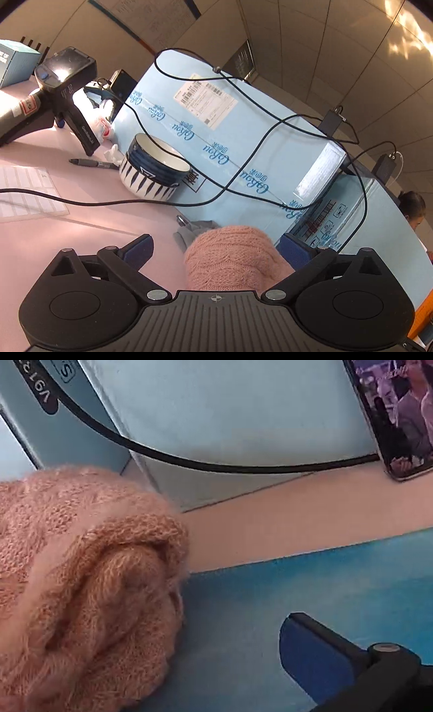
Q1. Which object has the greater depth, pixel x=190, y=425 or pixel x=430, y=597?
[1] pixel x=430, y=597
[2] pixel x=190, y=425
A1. 2

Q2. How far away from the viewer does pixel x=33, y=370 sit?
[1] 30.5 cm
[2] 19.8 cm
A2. 1

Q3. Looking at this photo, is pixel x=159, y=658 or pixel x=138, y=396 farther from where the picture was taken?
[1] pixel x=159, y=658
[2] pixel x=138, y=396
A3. 2

